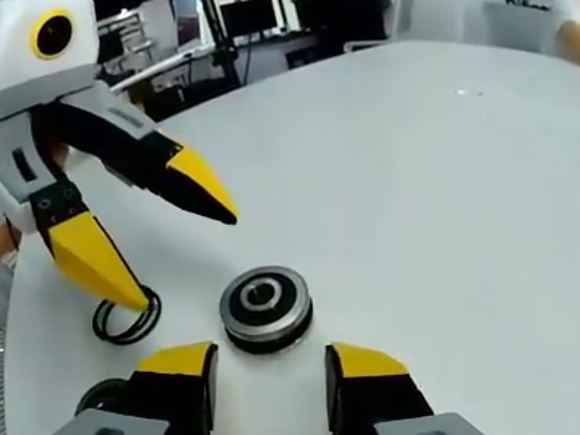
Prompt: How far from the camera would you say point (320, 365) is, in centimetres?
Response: 12.3cm

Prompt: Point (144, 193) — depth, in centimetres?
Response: 29.6cm

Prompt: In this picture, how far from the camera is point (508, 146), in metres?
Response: 0.234m

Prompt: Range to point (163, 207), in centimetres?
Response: 26.1cm

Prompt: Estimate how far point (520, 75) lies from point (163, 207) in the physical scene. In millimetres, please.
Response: 636mm

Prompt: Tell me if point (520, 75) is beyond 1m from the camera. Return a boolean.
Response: false

